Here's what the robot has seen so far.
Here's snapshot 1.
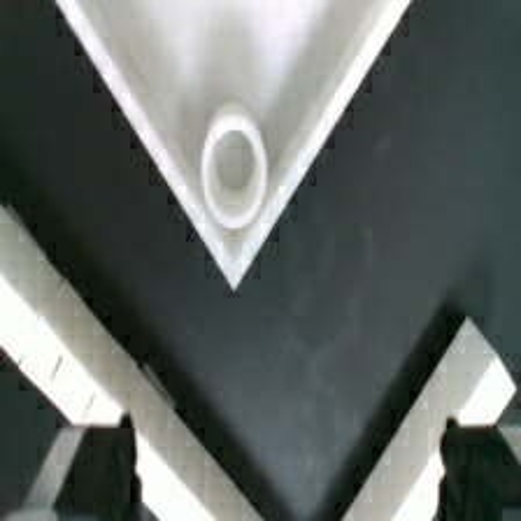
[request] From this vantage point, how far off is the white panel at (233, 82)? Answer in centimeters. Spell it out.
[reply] Twenty centimetres.
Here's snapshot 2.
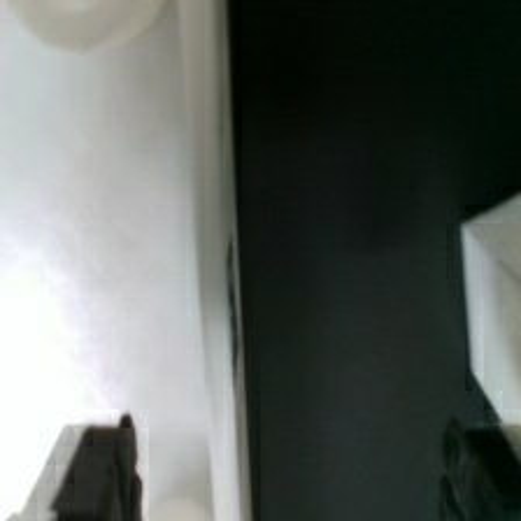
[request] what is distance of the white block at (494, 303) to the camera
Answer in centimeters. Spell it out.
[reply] Eleven centimetres.
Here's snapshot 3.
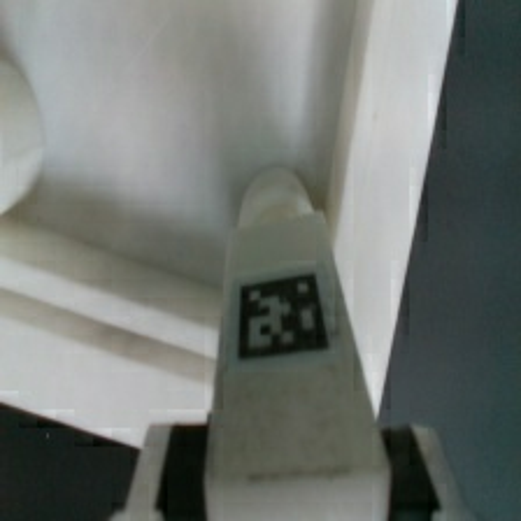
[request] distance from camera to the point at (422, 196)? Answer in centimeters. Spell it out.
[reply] Sixteen centimetres.
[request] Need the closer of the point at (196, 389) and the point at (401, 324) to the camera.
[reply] The point at (196, 389).
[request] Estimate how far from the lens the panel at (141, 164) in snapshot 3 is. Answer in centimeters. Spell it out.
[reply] Fifteen centimetres.
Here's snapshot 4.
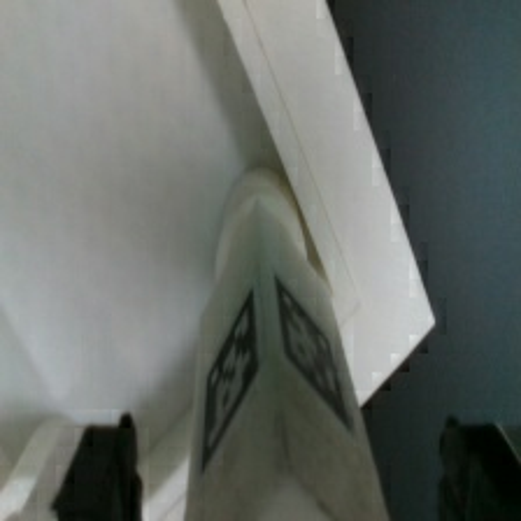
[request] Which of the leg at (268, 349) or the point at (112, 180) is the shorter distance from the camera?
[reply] The leg at (268, 349).
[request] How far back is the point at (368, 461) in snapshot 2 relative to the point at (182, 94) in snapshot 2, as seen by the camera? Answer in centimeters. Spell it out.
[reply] Three centimetres.
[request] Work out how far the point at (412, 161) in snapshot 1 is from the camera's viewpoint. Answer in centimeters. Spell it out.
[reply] Twenty-two centimetres.
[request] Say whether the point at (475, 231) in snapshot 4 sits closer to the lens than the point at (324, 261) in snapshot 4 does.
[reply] Nope.
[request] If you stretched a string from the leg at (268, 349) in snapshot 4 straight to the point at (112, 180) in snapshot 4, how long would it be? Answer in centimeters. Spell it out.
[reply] Ten centimetres.
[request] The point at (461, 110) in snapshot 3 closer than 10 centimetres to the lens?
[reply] Nope.
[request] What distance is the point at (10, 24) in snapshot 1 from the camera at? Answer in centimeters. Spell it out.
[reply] Nineteen centimetres.
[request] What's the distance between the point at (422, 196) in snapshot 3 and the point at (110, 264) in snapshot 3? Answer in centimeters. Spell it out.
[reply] Thirteen centimetres.
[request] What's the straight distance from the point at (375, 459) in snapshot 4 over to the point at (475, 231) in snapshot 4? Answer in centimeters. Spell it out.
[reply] Seven centimetres.
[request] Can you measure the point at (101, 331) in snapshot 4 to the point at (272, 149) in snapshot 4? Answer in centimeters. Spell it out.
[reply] Nine centimetres.
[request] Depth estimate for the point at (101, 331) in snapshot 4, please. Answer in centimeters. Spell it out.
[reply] Sixteen centimetres.
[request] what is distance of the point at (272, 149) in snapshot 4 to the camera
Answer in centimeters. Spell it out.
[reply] Fifteen centimetres.
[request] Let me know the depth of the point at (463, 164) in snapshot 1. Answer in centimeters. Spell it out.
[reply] Twenty-two centimetres.
